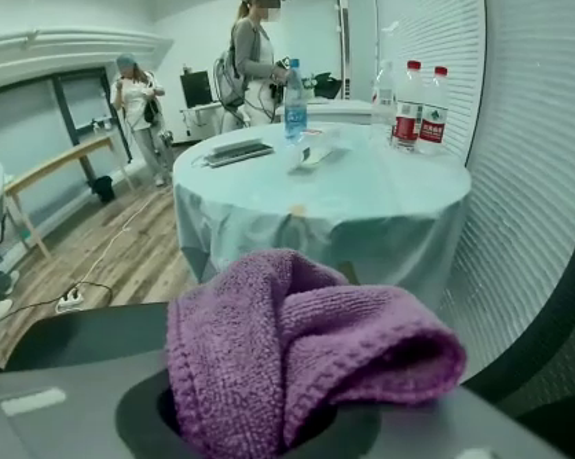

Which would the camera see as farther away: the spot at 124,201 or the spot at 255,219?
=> spot at 124,201
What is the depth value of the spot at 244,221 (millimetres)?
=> 289
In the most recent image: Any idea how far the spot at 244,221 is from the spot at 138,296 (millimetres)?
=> 1102
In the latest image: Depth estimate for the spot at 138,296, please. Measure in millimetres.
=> 963
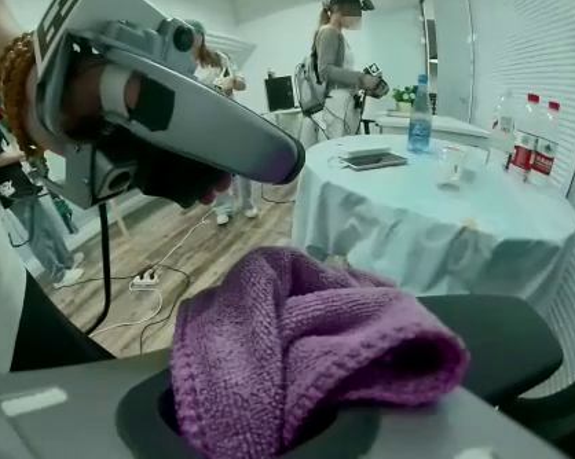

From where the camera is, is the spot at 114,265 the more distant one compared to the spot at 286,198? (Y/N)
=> N.
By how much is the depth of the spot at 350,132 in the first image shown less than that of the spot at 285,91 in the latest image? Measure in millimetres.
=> 2132
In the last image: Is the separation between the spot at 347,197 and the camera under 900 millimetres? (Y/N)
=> Y.
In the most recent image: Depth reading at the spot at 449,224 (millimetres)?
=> 272
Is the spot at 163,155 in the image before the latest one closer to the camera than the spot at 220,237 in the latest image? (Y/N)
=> N.
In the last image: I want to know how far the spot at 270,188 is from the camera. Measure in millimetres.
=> 2352
